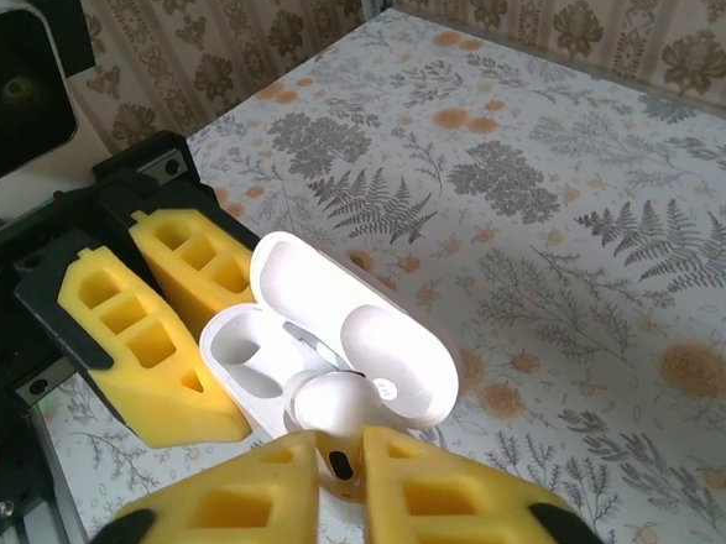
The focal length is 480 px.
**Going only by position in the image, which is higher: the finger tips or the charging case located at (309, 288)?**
the charging case located at (309, 288)

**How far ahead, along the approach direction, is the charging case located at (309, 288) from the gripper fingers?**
0.031 meters

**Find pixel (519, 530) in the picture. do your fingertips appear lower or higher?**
higher

